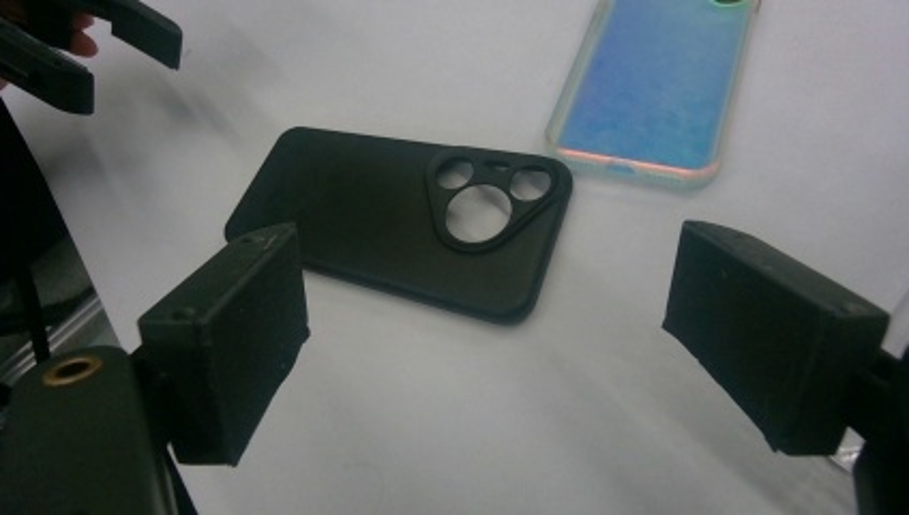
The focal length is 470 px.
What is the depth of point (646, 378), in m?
0.162
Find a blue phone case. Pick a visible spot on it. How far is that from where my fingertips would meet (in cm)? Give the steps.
Where the fingertips would meet: pixel (490, 284), depth ~ 11.2 cm
Blue phone case: pixel (652, 82), depth ~ 22.1 cm
Forward = object depth - fingertip depth = 22.1 - 11.2 = 10.9 cm
Right of the fingertips ~ 8.6 cm
Down from the fingertips ~ -9.0 cm
Straight-line distance = sqrt(forward**2 + right**2 + down**2) = sqrt(10.9**2 + 8.6**2 + (-9.0)**2) = 16.5 cm
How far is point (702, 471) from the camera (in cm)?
14.5
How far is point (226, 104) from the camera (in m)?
0.306
